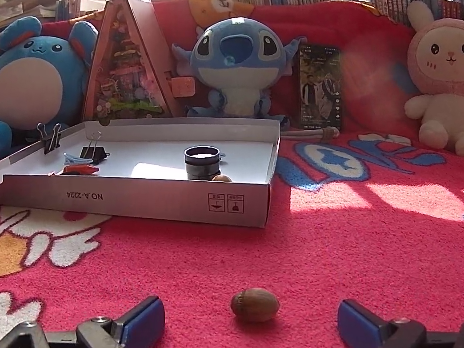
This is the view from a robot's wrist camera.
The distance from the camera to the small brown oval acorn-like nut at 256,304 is 16 cm.
